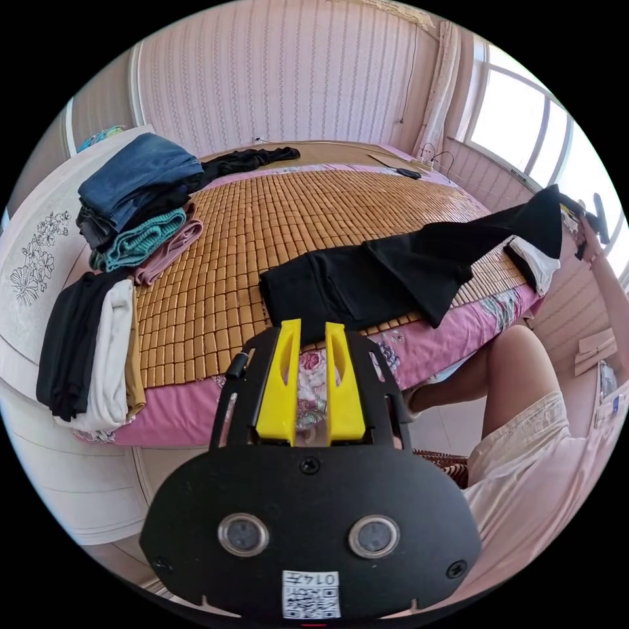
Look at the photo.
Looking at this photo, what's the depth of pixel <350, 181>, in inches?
27.0
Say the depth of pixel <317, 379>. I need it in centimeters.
29.0
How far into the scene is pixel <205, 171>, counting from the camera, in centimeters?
65.0
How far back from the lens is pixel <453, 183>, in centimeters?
96.0
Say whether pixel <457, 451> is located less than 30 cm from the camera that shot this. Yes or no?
No.
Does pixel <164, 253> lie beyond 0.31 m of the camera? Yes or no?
Yes.
